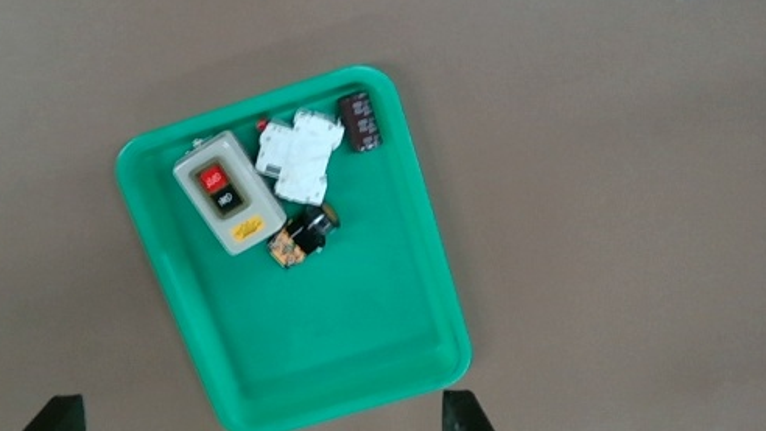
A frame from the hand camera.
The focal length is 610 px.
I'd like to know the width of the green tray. About 26.7 cm.
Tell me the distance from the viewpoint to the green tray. About 61.1 cm.
